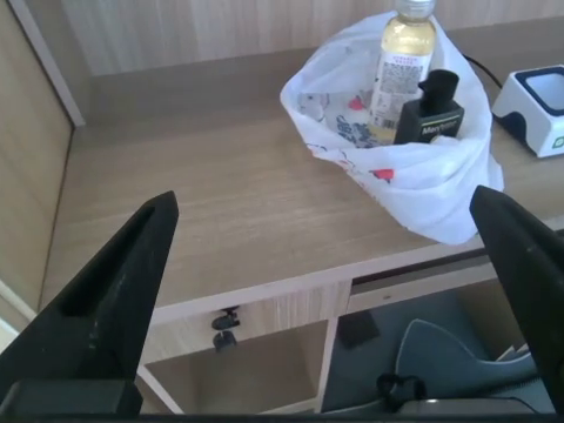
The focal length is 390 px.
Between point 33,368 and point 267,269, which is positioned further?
point 267,269

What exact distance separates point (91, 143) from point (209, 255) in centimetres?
25.2

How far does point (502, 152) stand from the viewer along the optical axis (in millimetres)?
512

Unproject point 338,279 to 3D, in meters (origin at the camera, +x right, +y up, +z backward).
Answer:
(0.060, -0.073, -0.404)

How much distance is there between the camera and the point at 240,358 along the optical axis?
87.7 cm

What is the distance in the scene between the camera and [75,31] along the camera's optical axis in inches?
22.87

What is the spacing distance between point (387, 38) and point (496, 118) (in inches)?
8.70

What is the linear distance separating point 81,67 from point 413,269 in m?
0.551

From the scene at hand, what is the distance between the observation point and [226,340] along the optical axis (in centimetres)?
42.7

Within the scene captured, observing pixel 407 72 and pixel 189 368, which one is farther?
pixel 189 368

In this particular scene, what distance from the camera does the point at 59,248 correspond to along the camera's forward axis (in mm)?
410

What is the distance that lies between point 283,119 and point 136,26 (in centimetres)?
27.5

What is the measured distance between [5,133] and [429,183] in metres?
0.404

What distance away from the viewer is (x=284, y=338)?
90.6cm

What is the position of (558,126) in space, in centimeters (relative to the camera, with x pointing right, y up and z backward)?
(33.9, 10.4, -47.1)

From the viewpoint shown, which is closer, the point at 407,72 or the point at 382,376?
the point at 407,72

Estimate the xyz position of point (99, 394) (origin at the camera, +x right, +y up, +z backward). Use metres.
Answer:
(-0.031, -0.031, -0.065)

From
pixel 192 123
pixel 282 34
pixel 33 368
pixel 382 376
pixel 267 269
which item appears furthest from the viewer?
pixel 382 376

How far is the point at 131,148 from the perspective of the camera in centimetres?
51.3

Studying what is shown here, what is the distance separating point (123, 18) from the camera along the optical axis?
1.932 ft

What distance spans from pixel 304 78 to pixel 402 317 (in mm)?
769

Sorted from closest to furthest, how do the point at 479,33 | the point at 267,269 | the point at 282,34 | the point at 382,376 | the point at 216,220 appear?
the point at 267,269, the point at 216,220, the point at 282,34, the point at 479,33, the point at 382,376

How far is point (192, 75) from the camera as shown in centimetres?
62.7
